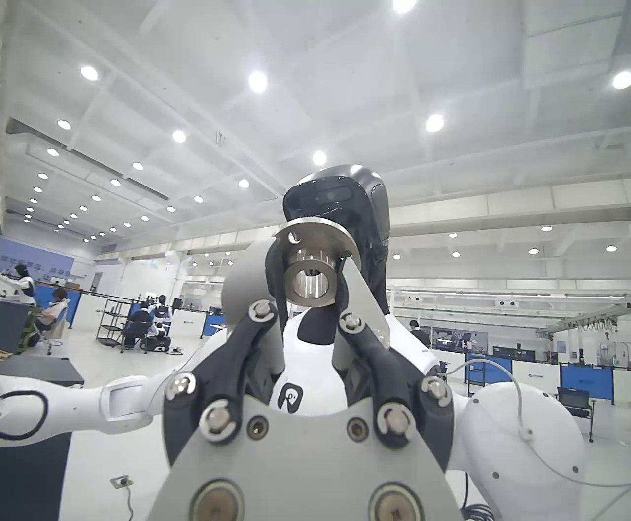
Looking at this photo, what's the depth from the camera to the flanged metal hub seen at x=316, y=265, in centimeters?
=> About 12.6 centimeters.
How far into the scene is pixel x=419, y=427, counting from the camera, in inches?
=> About 2.6 inches.
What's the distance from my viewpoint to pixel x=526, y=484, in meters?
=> About 0.186 meters.
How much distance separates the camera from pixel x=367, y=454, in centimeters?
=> About 5.5 centimeters.
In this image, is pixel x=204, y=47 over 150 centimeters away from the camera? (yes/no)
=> Yes.
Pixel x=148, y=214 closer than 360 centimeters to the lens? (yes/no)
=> No.
